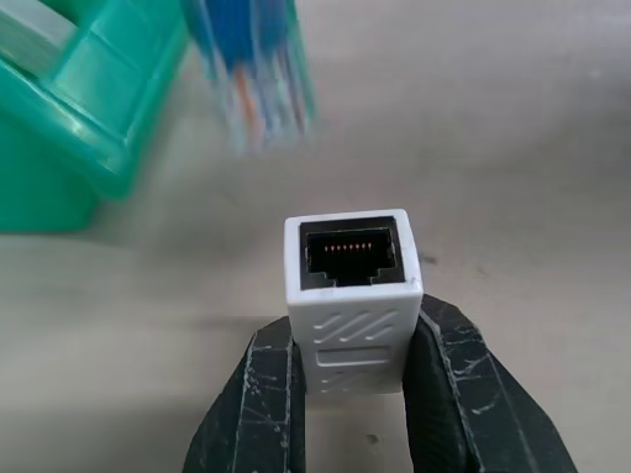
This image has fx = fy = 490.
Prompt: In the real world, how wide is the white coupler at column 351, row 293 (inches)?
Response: 0.8 in

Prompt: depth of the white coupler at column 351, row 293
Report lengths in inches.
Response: 3.0 in

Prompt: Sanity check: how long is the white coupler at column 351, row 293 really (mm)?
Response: 34 mm

